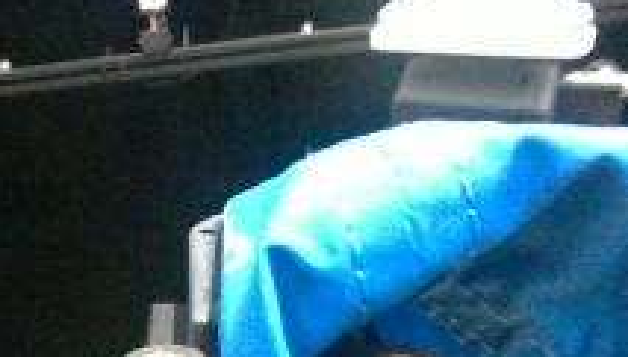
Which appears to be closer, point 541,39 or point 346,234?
point 346,234

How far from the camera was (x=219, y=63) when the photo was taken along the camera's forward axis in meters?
0.961

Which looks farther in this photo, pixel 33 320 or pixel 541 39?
pixel 33 320

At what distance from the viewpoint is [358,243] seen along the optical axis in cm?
7.8

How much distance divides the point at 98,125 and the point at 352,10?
0.484 m

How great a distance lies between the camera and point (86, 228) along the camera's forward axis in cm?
119.4

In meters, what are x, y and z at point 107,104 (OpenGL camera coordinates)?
(-0.373, 0.136, -1.134)

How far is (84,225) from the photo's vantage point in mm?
1190

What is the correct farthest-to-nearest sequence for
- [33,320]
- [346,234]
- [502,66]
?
[33,320] > [502,66] > [346,234]

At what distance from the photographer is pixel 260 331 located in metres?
0.072

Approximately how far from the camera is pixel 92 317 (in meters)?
1.240

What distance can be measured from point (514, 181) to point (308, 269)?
0.096ft

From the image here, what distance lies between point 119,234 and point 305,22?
0.518m

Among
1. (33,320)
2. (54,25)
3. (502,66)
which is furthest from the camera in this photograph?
(33,320)

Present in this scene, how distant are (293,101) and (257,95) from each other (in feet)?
0.207

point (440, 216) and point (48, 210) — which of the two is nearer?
point (440, 216)

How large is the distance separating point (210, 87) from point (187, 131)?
9.0 centimetres

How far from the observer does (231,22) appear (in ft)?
3.611

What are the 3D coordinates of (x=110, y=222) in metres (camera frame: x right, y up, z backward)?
(-0.393, -0.083, -1.195)

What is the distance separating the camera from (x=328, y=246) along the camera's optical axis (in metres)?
0.076

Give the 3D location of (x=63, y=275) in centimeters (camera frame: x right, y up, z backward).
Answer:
(-50.1, -19.2, -121.3)

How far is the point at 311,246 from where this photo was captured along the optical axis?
0.248ft
